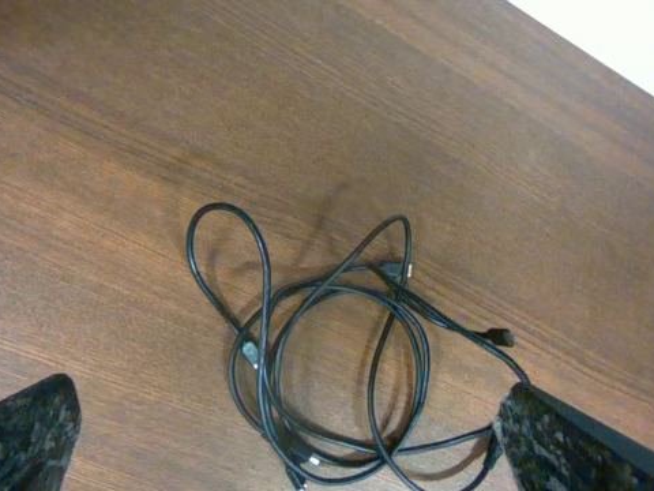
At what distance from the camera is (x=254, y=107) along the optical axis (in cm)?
42.7

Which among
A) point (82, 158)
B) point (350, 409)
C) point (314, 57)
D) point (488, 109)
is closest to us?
point (82, 158)

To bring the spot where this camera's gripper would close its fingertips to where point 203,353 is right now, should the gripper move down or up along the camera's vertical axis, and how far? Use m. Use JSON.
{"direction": "down", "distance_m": 0.056}

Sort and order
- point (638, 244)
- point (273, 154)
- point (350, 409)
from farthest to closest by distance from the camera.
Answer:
point (638, 244), point (273, 154), point (350, 409)

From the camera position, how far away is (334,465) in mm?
381

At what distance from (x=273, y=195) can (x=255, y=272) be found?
0.075m

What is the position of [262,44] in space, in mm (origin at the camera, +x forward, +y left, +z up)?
(445, 66, 204)

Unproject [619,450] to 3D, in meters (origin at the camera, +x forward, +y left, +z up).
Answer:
(0.069, -0.044, -0.031)

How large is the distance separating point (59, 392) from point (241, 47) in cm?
42.1

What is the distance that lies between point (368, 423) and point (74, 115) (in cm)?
37.4

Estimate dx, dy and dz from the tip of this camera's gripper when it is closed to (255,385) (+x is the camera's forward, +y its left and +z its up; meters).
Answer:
(0.277, 0.054, -0.084)

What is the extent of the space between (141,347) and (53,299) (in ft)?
0.251

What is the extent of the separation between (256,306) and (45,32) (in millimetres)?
304

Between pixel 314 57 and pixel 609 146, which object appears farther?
pixel 609 146

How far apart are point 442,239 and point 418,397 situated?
16.1cm

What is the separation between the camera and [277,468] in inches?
14.34

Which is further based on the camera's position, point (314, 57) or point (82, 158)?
point (314, 57)

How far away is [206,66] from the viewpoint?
418 mm

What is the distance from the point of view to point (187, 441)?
34.4 cm

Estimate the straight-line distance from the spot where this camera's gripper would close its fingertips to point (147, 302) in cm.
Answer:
29.6

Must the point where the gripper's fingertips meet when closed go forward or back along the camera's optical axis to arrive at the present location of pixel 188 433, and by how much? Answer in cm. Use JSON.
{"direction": "forward", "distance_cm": 25.1}

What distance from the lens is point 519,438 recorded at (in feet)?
0.308

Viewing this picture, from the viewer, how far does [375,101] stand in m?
0.479

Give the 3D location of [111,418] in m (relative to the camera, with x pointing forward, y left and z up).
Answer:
(0.328, 0.166, -0.132)

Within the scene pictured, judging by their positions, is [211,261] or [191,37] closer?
[211,261]

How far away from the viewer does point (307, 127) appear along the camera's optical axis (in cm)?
44.3

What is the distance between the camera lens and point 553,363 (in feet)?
1.598
